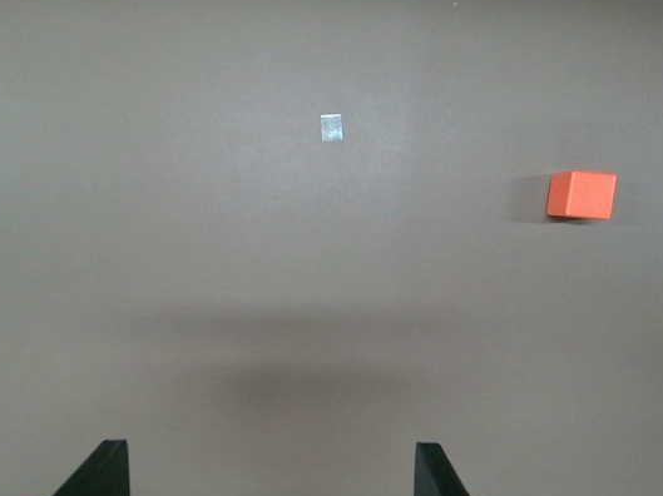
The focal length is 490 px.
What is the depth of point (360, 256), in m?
0.585
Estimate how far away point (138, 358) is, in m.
0.607
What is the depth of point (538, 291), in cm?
58.5
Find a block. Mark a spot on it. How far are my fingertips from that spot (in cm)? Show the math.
Where the fingertips would meet: pixel (274, 452), depth: about 16.4 cm
Block: pixel (580, 194), depth: about 52.6 cm
Ahead = object depth - fingertip depth = 52.6 - 16.4 = 36.2 cm
Right of the fingertips: about 31.2 cm
Down from the fingertips: about -14.3 cm
Straight-line distance = sqrt(ahead^2 + right^2 + down^2) = sqrt(36.2^2 + 31.2^2 + (-14.3)^2) = 49.9 cm
